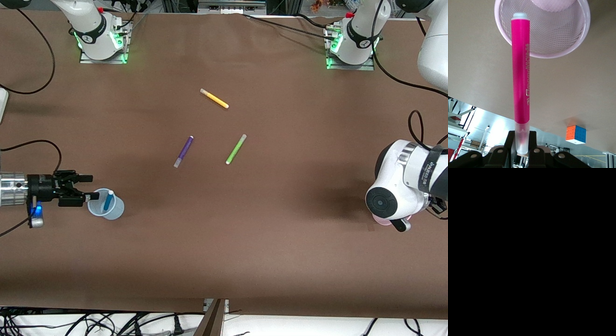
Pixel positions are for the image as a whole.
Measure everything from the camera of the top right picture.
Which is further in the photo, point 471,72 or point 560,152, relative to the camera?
point 471,72

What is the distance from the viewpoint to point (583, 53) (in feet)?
0.907

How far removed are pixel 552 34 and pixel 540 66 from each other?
15.6cm

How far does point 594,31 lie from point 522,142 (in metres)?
0.200

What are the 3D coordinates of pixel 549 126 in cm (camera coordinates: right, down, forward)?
(8.2, 19.6, 68.6)

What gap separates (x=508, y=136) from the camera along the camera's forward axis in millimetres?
144

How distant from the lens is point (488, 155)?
0.118m

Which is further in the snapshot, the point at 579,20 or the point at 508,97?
the point at 508,97

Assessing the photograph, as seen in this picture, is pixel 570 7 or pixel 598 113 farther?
pixel 598 113

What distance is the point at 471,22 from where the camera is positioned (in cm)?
27.1

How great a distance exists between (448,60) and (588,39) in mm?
357

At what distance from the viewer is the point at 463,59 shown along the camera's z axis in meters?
0.374

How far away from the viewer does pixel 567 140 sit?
0.620 m

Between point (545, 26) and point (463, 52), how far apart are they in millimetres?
243

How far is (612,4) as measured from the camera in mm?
196

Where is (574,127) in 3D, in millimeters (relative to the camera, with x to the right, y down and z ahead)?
(177, 180, 609)

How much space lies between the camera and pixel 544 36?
0.598 ft
